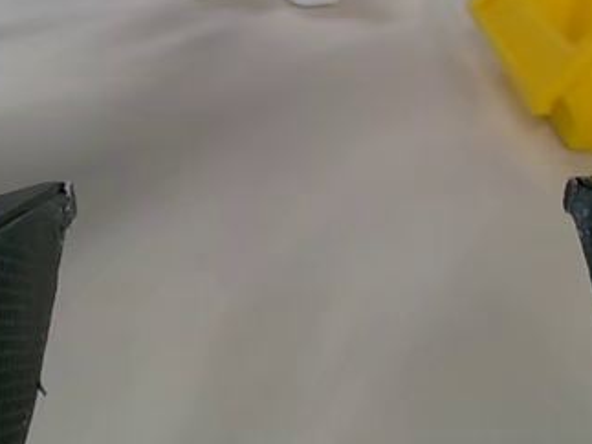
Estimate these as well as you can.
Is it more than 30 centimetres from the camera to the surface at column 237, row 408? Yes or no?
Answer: No.
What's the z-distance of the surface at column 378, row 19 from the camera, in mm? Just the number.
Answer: 426
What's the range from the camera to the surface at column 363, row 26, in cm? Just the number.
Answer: 41.8
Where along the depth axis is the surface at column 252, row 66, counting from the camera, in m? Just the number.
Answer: 0.367
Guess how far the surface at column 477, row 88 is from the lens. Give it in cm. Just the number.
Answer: 35.2
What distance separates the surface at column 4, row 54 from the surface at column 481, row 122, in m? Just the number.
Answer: 0.247
